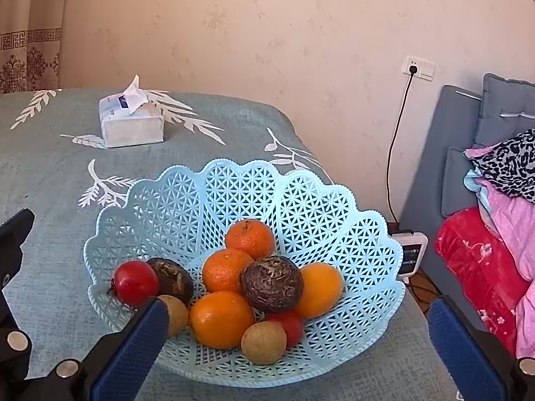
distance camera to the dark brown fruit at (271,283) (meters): 0.189
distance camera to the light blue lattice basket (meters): 0.268
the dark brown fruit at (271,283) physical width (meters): 0.037
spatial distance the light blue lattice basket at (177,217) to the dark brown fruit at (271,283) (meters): 0.124
